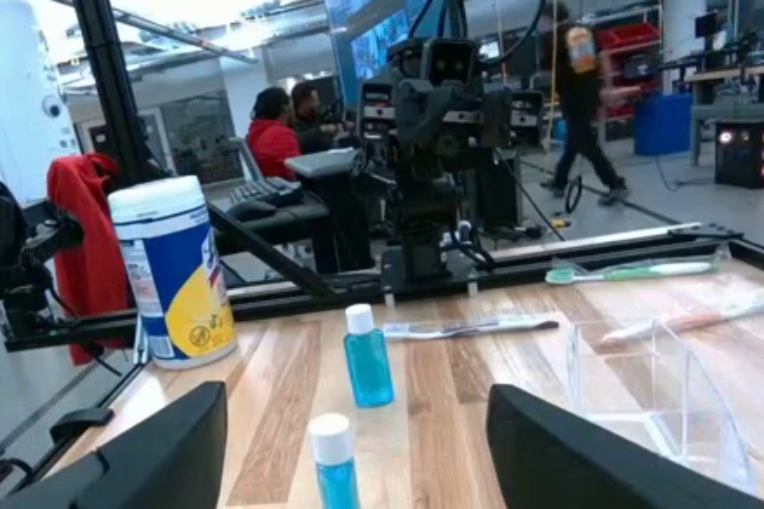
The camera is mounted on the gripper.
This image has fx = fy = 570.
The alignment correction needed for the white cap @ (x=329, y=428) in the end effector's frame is 3 millimeters right and 115 millimeters down.
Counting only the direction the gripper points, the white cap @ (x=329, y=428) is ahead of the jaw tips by 174 millimeters.
